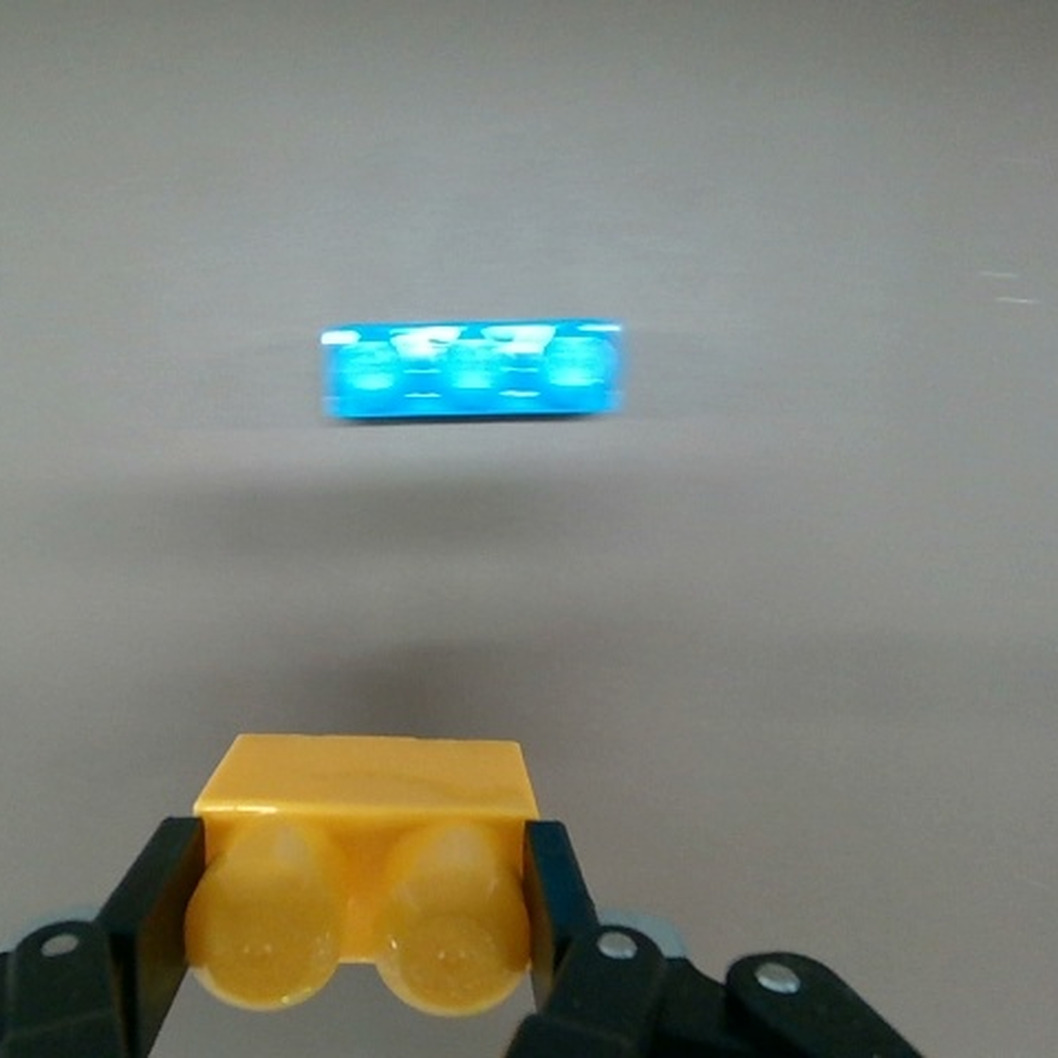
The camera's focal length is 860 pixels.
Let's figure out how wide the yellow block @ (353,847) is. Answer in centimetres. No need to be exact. 5 cm.
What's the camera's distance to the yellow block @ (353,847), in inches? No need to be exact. 6 in.
